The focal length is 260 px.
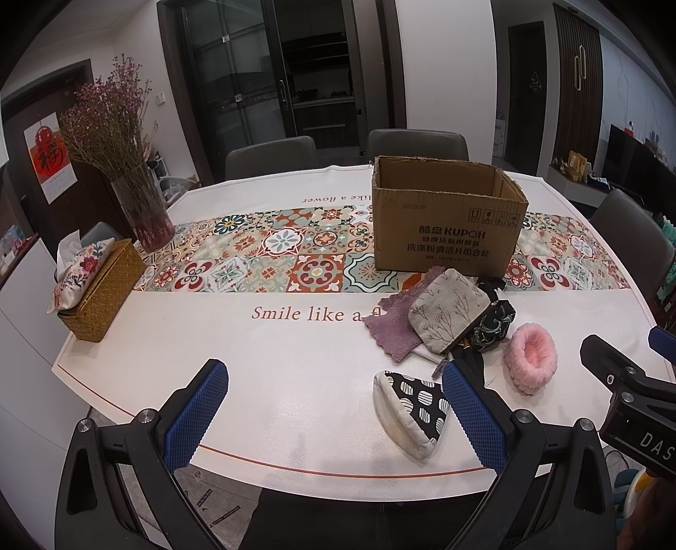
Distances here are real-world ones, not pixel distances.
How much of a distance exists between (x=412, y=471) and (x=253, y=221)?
62.4cm

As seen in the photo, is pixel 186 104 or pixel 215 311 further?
pixel 186 104

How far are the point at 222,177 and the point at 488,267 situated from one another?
6.938ft

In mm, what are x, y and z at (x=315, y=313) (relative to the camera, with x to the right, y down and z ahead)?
(-29, 39, 390)

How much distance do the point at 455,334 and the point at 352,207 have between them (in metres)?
0.417

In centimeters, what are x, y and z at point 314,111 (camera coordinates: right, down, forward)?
(-28.1, -237.8, 292.9)

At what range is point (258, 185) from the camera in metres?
0.810

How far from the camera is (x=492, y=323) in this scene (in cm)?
26.8

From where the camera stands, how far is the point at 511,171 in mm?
2560

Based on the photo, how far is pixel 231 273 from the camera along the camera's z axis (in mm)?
486

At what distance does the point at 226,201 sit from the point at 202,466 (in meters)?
0.749

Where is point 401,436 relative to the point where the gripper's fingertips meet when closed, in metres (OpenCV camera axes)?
(0.070, 0.120, 0.103)

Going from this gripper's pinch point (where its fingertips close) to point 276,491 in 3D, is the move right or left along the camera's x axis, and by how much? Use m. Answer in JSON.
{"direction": "left", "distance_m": 0.064}

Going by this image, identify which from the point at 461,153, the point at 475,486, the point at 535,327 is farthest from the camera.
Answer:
the point at 461,153

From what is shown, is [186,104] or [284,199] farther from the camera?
[186,104]

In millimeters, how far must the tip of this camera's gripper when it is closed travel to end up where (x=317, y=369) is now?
207

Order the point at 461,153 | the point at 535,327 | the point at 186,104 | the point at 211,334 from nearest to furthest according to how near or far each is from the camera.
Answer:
the point at 535,327, the point at 211,334, the point at 461,153, the point at 186,104

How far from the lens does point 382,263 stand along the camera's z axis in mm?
422

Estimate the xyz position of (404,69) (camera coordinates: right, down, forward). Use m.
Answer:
(0.400, -1.260, 1.067)

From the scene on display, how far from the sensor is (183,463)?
61 mm

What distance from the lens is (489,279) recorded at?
0.378 meters

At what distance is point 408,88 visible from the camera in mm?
1151

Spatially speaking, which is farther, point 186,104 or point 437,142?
point 186,104

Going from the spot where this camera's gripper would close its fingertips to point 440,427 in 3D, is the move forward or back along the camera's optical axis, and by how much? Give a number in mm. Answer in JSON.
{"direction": "forward", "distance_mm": 92}

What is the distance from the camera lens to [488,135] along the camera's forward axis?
1.243m

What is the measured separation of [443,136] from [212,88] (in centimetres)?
165.0

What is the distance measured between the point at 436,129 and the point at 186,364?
66.94 inches
